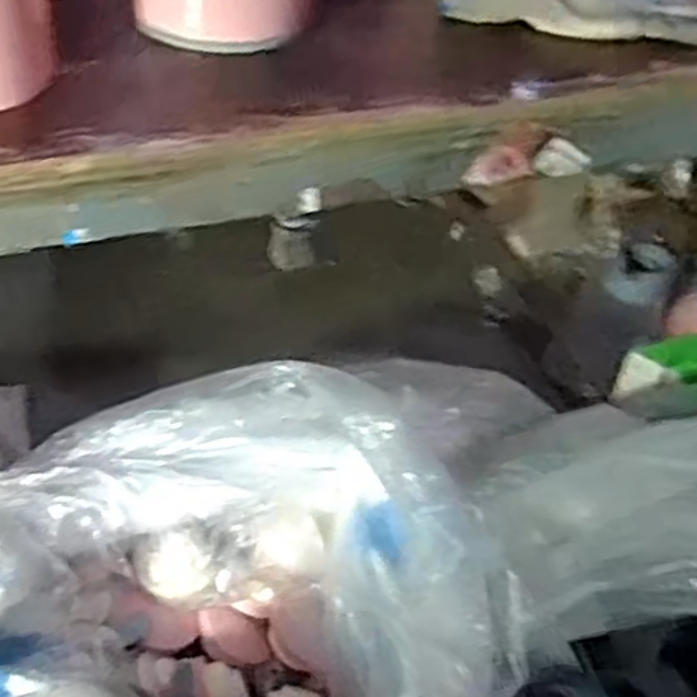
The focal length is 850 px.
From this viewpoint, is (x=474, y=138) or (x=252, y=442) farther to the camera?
(x=252, y=442)

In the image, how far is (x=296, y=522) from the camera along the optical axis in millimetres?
850

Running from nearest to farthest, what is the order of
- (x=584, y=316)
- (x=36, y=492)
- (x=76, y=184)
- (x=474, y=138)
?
(x=76, y=184), (x=474, y=138), (x=36, y=492), (x=584, y=316)

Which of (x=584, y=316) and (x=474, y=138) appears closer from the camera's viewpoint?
(x=474, y=138)

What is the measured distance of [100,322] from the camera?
1.547 m

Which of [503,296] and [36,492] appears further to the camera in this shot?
[503,296]

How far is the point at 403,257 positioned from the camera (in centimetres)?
169.7

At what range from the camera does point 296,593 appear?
2.606ft

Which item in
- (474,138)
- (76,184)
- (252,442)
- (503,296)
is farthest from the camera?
(503,296)

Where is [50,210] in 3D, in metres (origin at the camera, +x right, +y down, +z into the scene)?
(-0.195, -0.089, 0.547)

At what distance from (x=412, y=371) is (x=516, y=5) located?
1.340ft

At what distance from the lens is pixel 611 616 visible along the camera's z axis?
64.3 cm

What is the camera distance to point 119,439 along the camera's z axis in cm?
78.6

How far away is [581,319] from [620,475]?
81.5cm

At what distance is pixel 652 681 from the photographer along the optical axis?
3.011ft

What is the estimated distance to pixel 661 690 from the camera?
0.917 metres

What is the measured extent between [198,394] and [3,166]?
34.8 cm

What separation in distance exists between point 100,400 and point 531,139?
1.108m

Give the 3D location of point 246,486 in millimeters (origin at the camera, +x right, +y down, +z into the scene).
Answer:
(-103, 139, 834)

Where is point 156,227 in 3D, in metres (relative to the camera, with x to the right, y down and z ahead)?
(-0.134, -0.081, 0.585)

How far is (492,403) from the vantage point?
1.024 metres

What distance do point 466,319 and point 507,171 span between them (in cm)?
94.0

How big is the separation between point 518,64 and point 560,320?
83.1cm
